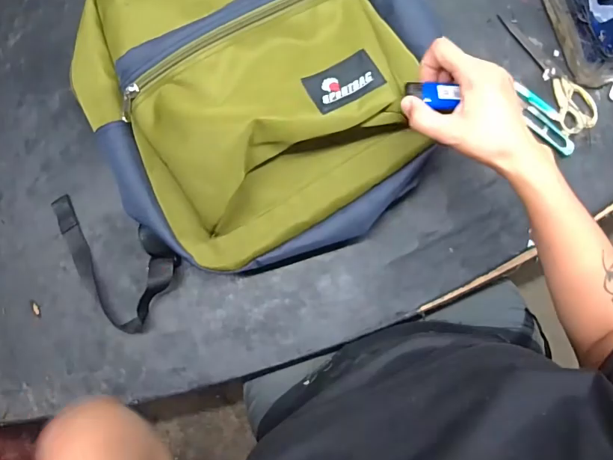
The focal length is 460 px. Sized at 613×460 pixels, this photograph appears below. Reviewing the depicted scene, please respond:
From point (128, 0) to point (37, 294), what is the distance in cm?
35.8

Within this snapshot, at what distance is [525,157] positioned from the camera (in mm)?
330

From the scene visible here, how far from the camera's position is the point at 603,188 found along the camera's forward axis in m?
0.445

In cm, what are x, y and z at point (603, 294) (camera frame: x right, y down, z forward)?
(24.4, 6.4, 32.3)

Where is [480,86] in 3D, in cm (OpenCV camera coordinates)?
(13.3, -10.5, 32.0)

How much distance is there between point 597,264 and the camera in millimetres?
326

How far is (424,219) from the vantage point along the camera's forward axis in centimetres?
46.6

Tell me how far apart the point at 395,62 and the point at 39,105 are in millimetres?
447

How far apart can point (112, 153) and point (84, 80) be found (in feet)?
0.319

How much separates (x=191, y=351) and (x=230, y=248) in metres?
0.131

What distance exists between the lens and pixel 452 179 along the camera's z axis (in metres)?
0.463

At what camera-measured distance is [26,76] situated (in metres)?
0.516

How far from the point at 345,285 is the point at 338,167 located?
12.7 centimetres

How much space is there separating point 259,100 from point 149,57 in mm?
110

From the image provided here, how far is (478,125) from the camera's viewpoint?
1.066 feet

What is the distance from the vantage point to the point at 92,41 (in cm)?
44.0

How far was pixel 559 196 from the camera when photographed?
329mm

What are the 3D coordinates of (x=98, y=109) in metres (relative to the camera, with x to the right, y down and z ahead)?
(-0.220, -0.120, 0.438)
